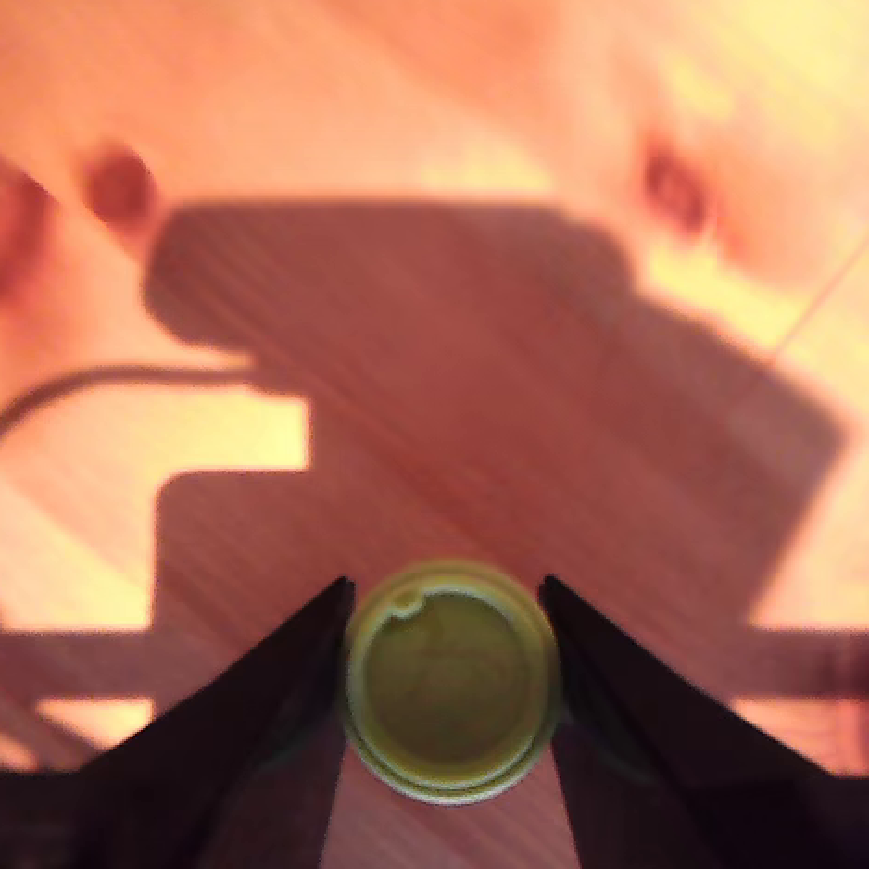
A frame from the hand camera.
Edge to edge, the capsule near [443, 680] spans 29mm.
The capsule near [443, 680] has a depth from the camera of 113mm.
